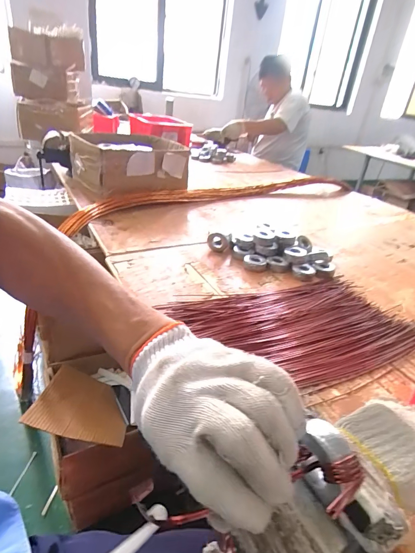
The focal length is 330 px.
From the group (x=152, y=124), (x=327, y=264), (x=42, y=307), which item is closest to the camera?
(x=42, y=307)

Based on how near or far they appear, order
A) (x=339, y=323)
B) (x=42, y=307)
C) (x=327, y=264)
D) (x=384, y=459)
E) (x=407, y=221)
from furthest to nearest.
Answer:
(x=407, y=221) → (x=327, y=264) → (x=339, y=323) → (x=42, y=307) → (x=384, y=459)

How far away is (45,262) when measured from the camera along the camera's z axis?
0.307 metres

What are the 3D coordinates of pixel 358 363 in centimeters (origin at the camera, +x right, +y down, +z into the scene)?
(23.8, 13.7, 52.7)

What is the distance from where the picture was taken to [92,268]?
31.7cm

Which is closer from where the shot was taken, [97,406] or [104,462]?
[104,462]

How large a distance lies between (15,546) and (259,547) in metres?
0.336

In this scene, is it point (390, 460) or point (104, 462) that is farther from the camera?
point (104, 462)

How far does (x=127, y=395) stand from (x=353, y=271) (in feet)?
2.420

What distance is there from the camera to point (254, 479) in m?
0.185

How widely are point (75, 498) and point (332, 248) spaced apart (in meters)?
0.917

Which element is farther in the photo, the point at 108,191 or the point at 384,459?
the point at 108,191

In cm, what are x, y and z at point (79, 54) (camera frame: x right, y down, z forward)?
(-79.6, -138.5, 207.7)

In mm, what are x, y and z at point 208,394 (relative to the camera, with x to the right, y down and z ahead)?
(0, 73, 207)

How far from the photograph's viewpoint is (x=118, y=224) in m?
0.931

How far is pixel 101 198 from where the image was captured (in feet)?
3.407

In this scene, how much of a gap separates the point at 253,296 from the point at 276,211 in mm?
637

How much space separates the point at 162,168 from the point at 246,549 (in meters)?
0.986

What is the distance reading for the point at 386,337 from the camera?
58.7cm

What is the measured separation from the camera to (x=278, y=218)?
1.144m

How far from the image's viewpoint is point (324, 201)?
131.2 cm

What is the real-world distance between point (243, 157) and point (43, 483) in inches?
75.09

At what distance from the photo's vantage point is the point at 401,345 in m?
0.575
